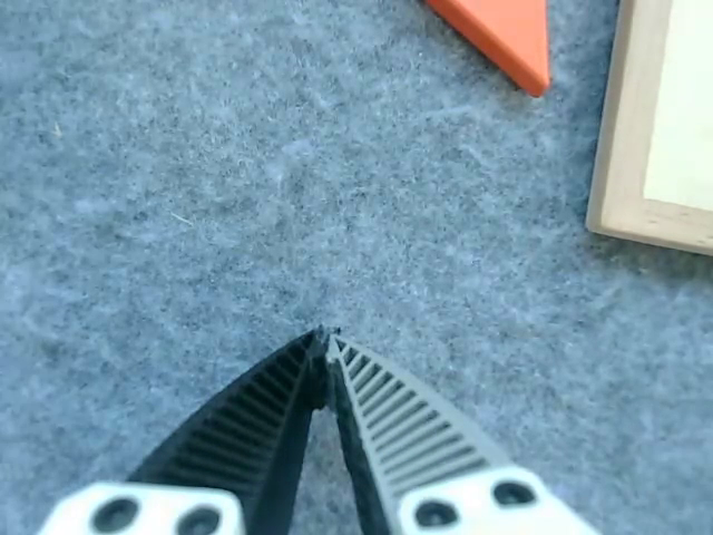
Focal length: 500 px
<question>Which is farther away in this picture, the spot at [230, 464] or the spot at [91, 291]?</question>
<answer>the spot at [91, 291]</answer>
<question>From where this photo was taken, how far away is the grey carpet @ [167, 168]?</question>
<answer>approx. 134 millimeters</answer>
<question>80 millimeters: is the spot at [350, 339] farther than that from the camera? (yes/no)</question>
<answer>yes</answer>
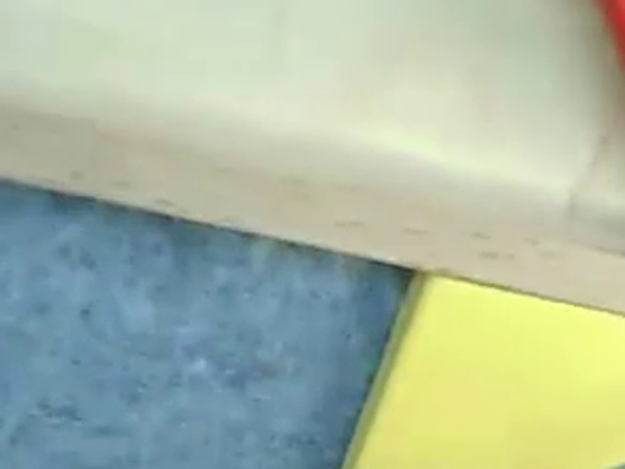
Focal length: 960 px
<question>Which is farther away in this picture, the flat yellow wooden triangle @ [545, 408] or the square wooden tray @ [184, 173]?</question>
<answer>the flat yellow wooden triangle</answer>
<question>From where this photo was taken, how far away is the spot at [382, 214]?</question>
<answer>approx. 122 millimeters</answer>
<question>200 millimeters: is the grey bench @ [13, 463] farther than that from the camera? (yes/no)</question>
<answer>no</answer>
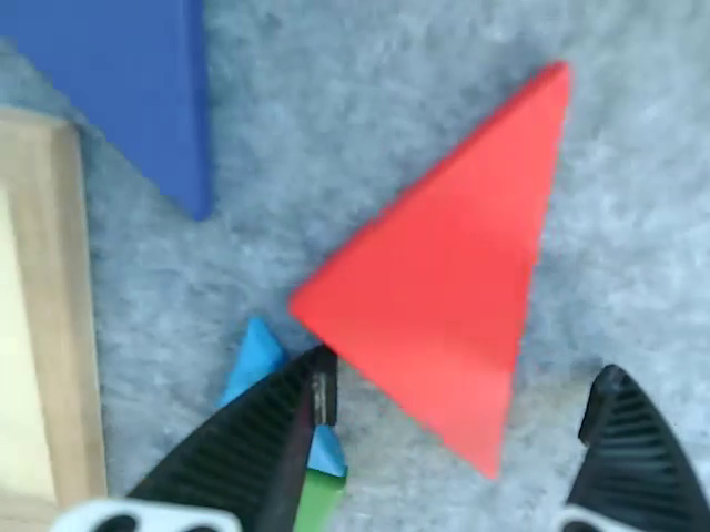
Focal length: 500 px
<question>From where this photo was taken, how far away is the red triangle @ [444, 267]?</question>
<answer>approx. 98 millimeters</answer>
<question>50 millimeters: is the spot at [501, 84] farther than that from the camera? (yes/no)</question>
<answer>yes</answer>
